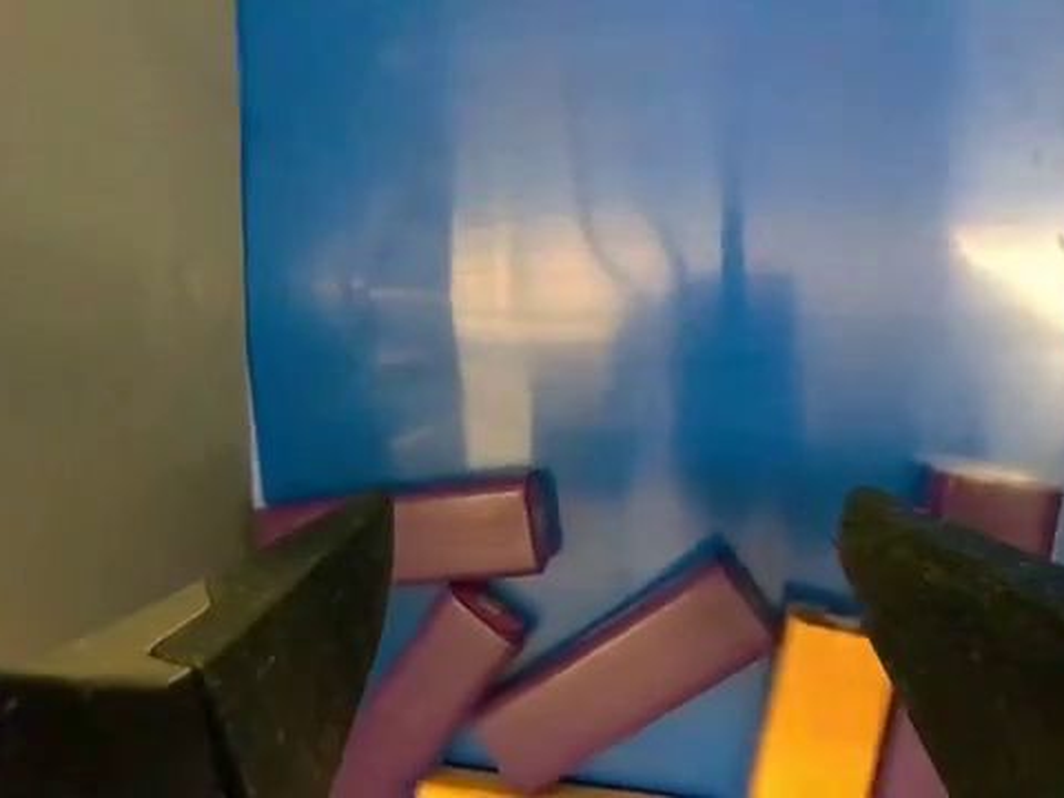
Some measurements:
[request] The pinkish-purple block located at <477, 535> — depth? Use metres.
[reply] 0.178
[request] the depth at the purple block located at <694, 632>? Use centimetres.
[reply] 17.0
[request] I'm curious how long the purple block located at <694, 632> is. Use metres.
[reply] 0.077
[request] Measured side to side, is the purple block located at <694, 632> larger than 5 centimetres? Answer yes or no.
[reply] no
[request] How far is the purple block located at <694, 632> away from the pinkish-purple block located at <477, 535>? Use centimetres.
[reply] 5.7
